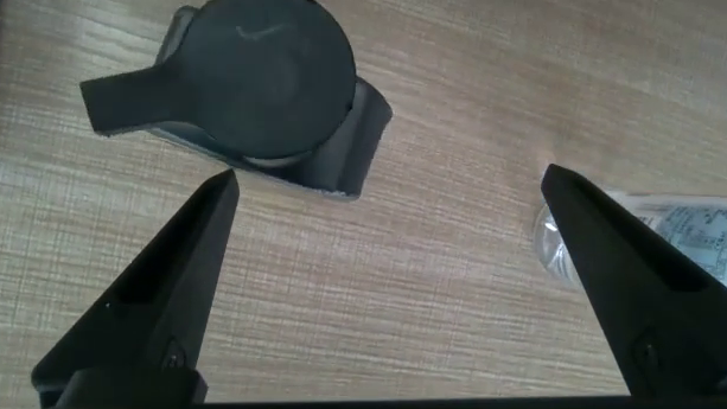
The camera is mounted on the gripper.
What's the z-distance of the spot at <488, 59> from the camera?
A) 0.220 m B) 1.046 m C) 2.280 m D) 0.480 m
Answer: A) 0.220 m
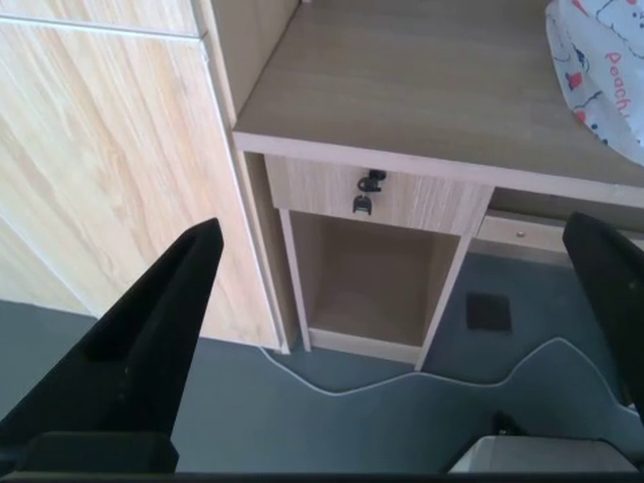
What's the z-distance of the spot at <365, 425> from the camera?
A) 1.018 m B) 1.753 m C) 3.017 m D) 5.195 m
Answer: A) 1.018 m
